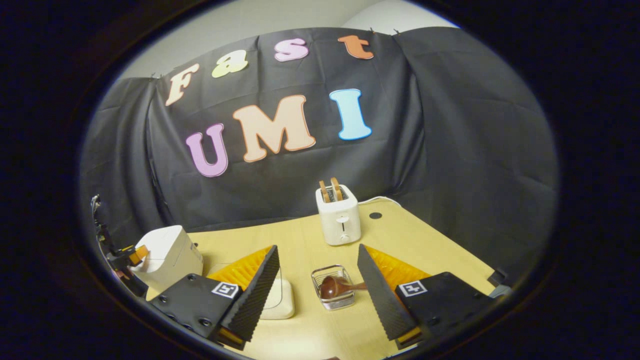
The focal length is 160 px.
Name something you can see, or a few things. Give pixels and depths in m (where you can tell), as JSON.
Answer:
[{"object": "white toaster", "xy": [339, 215], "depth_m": 0.442}, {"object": "rice cooker", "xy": [167, 255]}, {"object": "wooden table", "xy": [430, 250], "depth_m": 0.353}, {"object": "wire chopstick holder", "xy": [336, 301]}]

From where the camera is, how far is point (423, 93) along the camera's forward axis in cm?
61.1

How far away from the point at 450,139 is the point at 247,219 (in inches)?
45.56

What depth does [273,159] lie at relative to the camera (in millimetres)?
719

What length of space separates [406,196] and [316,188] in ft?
1.612

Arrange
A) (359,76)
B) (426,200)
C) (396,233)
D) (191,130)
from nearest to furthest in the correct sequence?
(396,233), (191,130), (359,76), (426,200)

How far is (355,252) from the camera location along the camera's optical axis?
43.7 centimetres

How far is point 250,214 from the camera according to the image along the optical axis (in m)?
0.770

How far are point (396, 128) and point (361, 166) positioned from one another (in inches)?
11.67

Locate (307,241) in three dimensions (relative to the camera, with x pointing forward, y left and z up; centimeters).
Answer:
(53.1, 3.9, -23.1)

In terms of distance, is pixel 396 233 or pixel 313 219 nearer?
pixel 396 233

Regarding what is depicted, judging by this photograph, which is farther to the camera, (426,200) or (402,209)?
(426,200)

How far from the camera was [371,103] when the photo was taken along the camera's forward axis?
27.08 inches

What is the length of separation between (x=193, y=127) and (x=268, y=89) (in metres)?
0.431

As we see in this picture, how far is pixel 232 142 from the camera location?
26.16 inches

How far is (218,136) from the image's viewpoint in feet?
2.067

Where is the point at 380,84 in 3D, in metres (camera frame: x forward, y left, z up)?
(0.662, -0.335, 0.618)

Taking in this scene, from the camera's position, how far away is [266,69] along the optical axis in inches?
23.34
